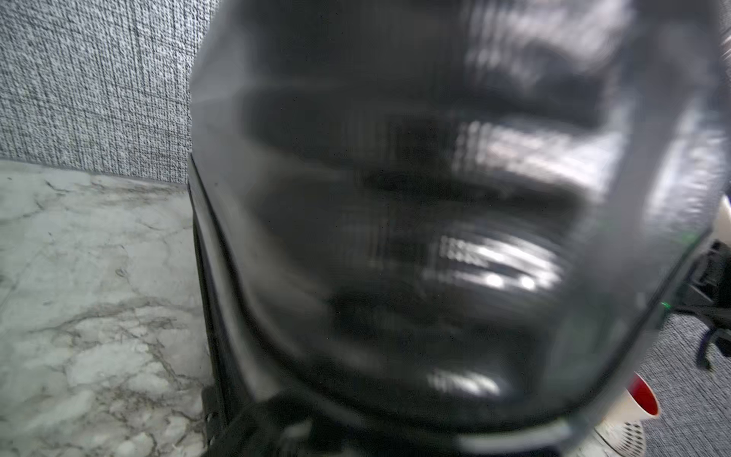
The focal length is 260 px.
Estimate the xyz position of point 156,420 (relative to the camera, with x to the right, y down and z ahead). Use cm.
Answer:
(-20.7, 16.6, 24.3)

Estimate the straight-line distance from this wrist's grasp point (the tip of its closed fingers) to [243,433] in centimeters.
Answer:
4.5

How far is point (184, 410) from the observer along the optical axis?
255mm

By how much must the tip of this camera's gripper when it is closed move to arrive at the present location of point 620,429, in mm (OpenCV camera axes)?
(485, 309, 404)

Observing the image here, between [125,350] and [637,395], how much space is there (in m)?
0.826

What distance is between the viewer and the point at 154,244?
329 millimetres

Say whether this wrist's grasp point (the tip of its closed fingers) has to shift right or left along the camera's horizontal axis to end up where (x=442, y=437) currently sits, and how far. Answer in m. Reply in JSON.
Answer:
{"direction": "right", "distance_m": 0.017}

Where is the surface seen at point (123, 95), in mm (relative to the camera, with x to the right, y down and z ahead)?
(-327, -170, 334)

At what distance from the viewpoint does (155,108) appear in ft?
1.163

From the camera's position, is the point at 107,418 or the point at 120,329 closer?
the point at 107,418

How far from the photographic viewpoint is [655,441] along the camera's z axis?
526 millimetres

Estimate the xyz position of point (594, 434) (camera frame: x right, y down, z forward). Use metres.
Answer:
(0.429, 0.366, 0.495)

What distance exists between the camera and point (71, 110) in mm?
325

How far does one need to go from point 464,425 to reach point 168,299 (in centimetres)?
35.3

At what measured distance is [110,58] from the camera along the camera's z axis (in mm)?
308

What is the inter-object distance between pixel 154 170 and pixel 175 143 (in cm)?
5.4

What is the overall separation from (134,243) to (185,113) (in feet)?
0.605

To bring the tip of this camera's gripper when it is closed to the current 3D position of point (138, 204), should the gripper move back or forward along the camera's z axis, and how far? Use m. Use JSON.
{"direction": "forward", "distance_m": 0.255}

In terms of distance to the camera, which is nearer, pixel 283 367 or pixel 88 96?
pixel 283 367

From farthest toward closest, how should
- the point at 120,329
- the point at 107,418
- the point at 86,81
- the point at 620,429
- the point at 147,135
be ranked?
the point at 620,429 > the point at 147,135 > the point at 86,81 > the point at 120,329 > the point at 107,418

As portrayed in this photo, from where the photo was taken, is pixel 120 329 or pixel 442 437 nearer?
pixel 442 437

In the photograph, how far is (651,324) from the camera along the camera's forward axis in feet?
0.401

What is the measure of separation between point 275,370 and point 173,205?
0.407 m

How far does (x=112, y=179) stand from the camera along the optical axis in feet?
1.162

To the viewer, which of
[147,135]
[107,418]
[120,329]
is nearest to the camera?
[107,418]

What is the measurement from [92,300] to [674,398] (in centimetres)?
96.7

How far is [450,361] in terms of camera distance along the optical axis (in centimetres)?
7.4
